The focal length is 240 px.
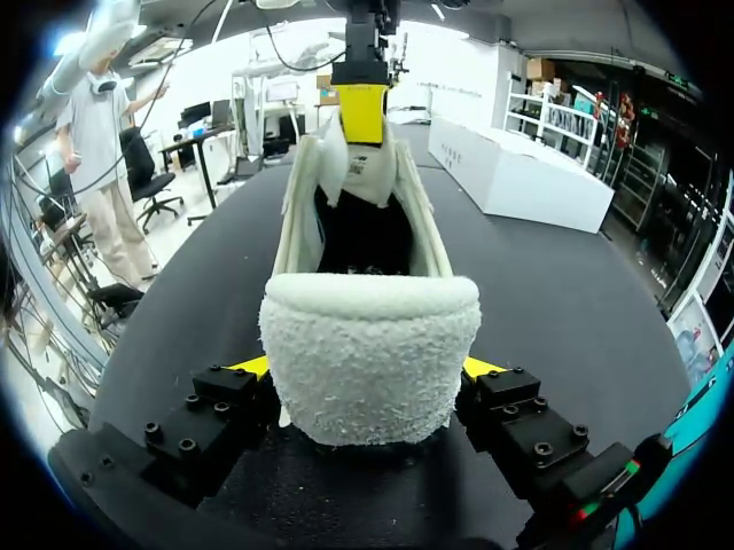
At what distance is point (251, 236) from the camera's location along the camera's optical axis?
24.4 centimetres

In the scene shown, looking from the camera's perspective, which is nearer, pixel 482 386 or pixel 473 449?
pixel 482 386

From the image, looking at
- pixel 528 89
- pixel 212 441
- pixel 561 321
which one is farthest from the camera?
pixel 528 89

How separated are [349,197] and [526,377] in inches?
4.53

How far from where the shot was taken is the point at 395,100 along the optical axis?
3475 mm

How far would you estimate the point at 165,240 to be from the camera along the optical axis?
5.063ft

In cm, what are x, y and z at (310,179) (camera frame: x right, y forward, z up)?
(-2.6, 10.0, 4.0)

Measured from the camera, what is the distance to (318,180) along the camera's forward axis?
106 mm

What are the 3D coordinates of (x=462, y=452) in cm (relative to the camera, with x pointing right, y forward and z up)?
(5.1, 9.8, -10.0)

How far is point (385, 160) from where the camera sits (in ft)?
0.353

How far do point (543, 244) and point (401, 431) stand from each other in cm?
30.5

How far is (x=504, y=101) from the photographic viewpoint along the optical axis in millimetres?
3322

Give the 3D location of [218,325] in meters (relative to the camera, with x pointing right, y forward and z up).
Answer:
(-0.114, 0.155, -0.042)

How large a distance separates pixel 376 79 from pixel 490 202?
277 millimetres

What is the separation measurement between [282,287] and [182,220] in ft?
8.203

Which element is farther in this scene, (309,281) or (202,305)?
(202,305)

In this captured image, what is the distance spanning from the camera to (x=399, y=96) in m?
3.420

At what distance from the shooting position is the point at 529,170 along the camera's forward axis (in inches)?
10.12

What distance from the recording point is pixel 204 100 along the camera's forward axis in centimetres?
296.7

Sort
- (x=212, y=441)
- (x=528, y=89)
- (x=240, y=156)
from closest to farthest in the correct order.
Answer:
(x=212, y=441) → (x=240, y=156) → (x=528, y=89)

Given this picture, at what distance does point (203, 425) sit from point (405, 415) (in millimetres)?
64

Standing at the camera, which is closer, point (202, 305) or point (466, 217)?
point (202, 305)
